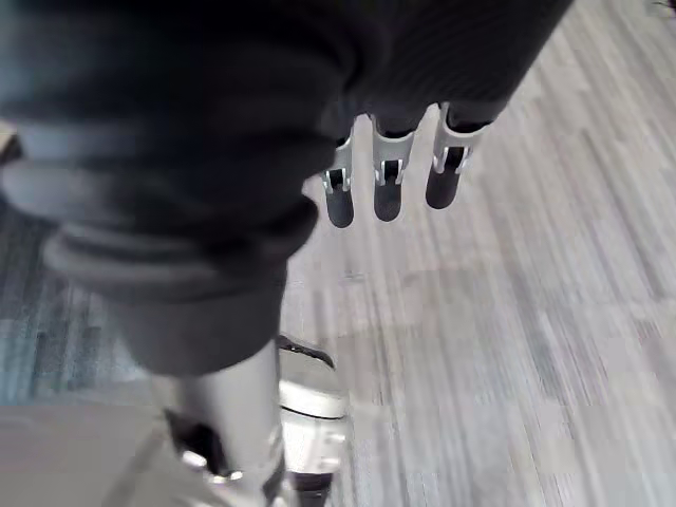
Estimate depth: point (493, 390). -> 63 centimetres
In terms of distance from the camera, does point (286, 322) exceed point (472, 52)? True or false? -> true
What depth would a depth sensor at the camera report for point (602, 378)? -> 62 centimetres
